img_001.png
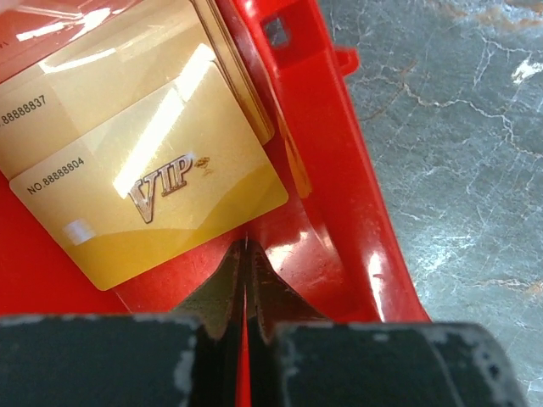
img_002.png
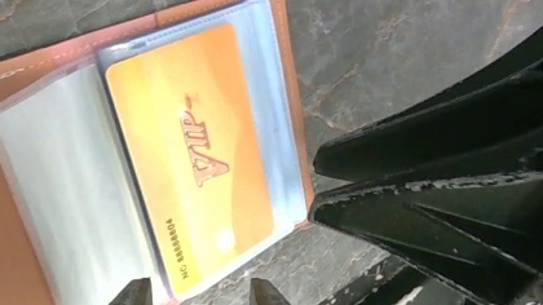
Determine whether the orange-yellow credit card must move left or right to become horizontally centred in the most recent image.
right
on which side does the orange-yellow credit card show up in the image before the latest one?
left
